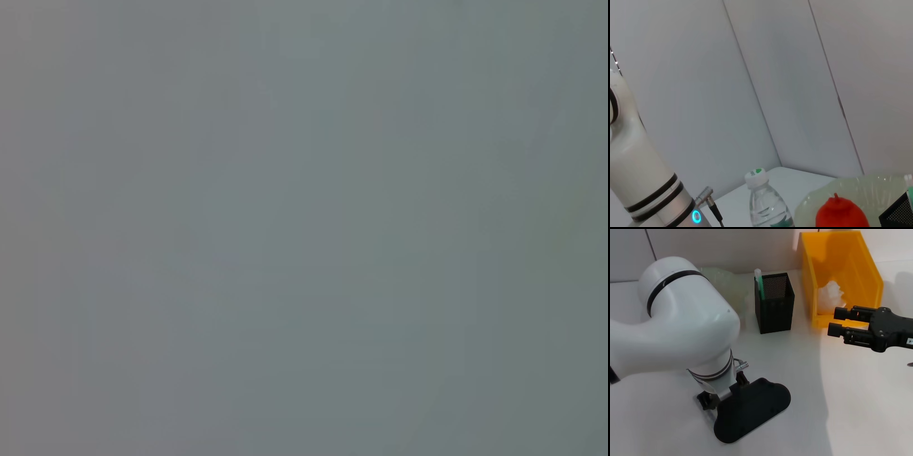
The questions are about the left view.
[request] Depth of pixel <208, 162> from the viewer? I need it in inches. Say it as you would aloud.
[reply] seven inches
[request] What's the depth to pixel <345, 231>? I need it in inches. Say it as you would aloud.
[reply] seven inches
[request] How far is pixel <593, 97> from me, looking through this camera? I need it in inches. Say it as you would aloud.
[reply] seven inches
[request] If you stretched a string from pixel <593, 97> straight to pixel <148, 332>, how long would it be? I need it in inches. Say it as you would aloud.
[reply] three inches
